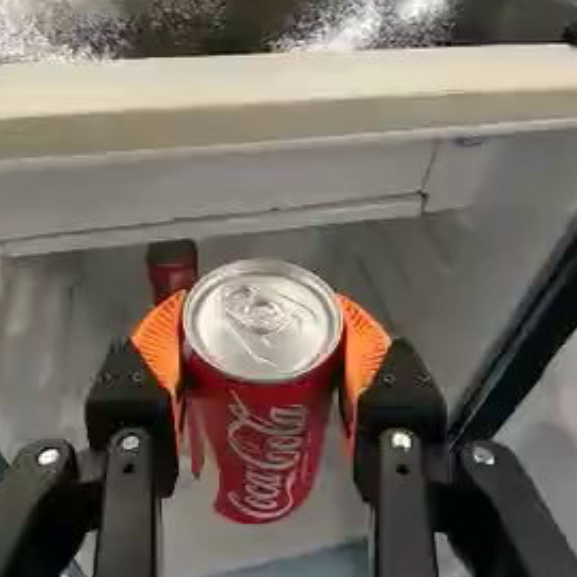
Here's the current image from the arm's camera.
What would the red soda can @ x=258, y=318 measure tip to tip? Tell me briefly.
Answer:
The overall length of the red soda can @ x=258, y=318 works out to 9.4 centimetres.
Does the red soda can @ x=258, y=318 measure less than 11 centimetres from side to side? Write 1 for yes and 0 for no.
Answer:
1
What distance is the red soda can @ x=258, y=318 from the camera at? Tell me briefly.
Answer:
From the lens, the red soda can @ x=258, y=318 is about 15.6 centimetres away.
